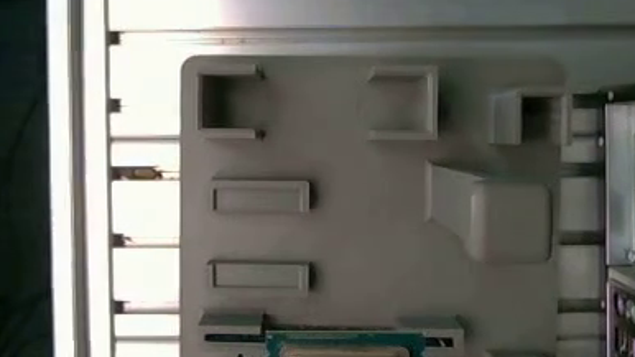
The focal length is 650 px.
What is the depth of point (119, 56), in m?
0.383
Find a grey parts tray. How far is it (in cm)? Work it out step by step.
Position in the image: (361, 191)
Edges: (181, 235), (596, 235)
Apparent size = 596 - 181 = 415 px
Physical size ≈ 24.1 cm
Depth = focal length · physical size / apparent size = 650 · 24.1 / 415 = 37.7 cm
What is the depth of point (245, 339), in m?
0.352
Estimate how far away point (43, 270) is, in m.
1.237
